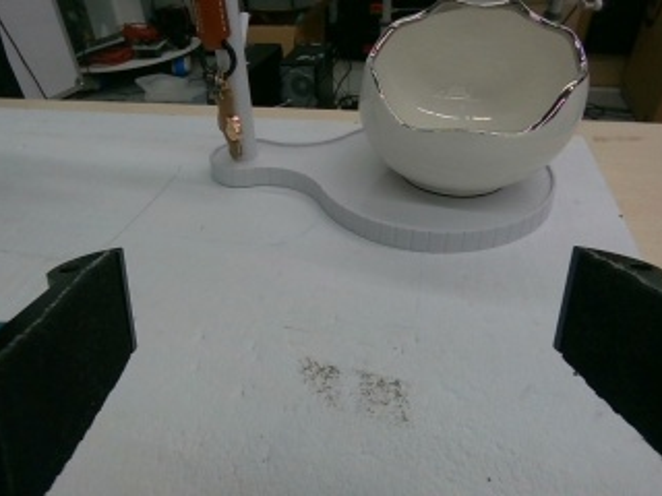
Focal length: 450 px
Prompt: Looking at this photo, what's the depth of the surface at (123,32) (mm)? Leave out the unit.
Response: 2648

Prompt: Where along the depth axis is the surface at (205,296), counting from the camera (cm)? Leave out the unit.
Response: 25.1

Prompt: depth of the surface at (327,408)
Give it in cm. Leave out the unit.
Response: 19.6

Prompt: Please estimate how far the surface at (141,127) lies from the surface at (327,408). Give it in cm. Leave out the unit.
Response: 37.6

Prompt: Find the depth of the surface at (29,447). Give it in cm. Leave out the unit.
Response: 5.7

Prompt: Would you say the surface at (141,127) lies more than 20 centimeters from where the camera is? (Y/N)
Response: Y.

